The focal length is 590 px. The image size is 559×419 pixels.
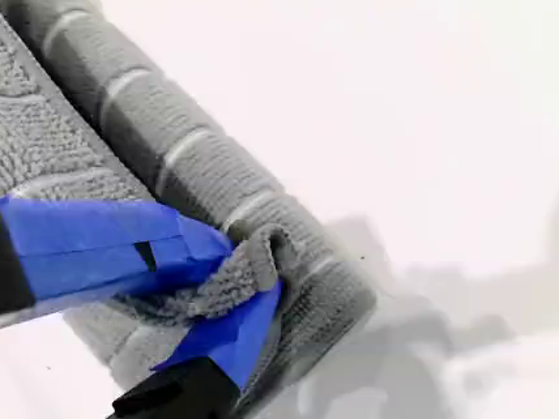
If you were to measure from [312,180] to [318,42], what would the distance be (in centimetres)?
3.8

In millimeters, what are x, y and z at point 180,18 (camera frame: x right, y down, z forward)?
(-28, -54, 170)

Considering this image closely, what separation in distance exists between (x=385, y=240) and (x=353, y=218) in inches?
0.43

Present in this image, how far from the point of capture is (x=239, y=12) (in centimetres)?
16.1

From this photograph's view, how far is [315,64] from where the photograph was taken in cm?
15.6

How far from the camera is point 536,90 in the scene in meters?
0.135

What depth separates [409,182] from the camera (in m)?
0.155

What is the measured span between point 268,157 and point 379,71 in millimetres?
41

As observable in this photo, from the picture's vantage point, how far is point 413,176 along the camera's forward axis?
0.154 m

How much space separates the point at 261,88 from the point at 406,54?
0.137 ft

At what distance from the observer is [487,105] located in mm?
141

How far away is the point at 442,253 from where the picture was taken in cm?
15.7

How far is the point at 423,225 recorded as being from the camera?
0.513ft

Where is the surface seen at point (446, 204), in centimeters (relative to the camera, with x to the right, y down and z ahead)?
(4.4, -0.1, 15.2)

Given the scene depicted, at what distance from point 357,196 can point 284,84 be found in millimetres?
37

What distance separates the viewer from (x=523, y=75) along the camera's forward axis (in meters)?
0.135

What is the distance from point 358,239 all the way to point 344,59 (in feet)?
0.162

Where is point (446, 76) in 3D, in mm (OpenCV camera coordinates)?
(41, -33, 143)
